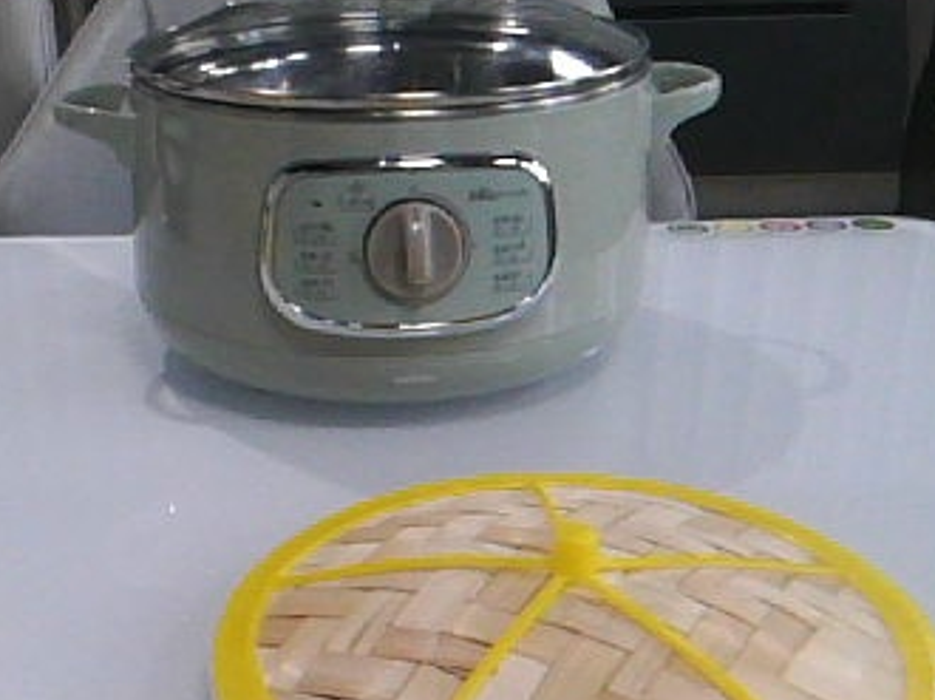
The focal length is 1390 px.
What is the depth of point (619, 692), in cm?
37.9
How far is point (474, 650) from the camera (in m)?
0.40
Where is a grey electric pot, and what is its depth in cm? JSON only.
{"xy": [398, 194], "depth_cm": 55.1}
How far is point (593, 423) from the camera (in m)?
0.61
